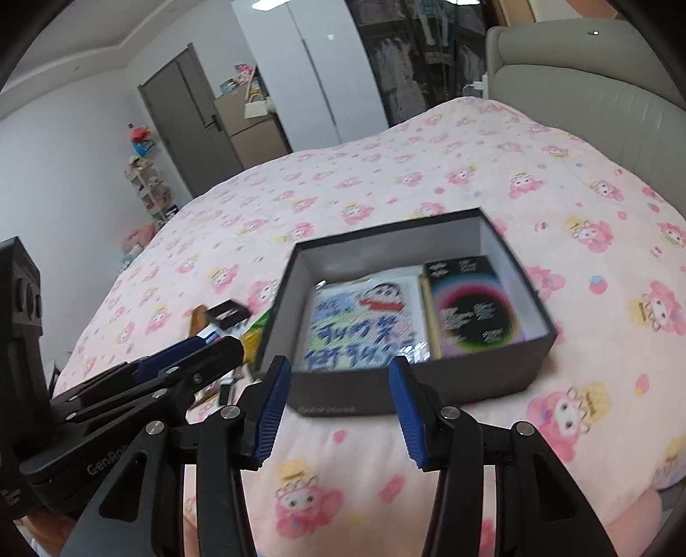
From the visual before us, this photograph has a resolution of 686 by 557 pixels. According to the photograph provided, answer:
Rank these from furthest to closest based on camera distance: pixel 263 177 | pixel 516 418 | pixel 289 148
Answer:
pixel 289 148 → pixel 263 177 → pixel 516 418

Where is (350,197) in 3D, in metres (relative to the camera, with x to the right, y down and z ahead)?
(0.032, -0.266, 0.699)

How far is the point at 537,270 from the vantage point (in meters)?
0.304

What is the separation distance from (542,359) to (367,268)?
0.296 meters

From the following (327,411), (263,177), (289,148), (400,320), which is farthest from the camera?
(289,148)

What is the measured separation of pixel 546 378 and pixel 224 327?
1.616 feet

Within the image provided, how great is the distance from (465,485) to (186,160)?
10.963 ft

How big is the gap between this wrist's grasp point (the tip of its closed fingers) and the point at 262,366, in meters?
0.163

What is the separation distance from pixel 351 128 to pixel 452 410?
2078 millimetres

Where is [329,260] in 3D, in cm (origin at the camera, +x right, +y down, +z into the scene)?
(-1.5, -5.3, 42.8)

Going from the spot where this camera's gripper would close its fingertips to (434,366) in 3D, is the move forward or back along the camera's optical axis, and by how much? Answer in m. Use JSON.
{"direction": "forward", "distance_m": 0.076}

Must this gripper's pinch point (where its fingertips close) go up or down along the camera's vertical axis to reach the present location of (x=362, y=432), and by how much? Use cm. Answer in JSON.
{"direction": "down", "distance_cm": 12.4}

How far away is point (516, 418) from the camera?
0.699 ft

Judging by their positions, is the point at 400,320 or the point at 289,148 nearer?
the point at 400,320

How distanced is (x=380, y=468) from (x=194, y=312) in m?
0.496

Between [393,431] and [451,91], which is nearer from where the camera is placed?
[393,431]

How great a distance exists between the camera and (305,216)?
0.685 m

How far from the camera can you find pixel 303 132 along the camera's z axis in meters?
1.766

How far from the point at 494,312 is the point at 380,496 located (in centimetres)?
24.9

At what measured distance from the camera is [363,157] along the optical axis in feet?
3.079

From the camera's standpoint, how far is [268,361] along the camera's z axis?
0.277 m

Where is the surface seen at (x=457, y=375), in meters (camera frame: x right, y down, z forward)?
(0.106, 0.074, 0.212)

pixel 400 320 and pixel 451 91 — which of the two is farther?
pixel 451 91

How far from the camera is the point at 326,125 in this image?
1716 millimetres

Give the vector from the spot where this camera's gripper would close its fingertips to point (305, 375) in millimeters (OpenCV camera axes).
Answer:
(-31, 38, 102)

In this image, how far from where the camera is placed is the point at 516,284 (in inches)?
10.14

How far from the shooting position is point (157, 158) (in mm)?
2142
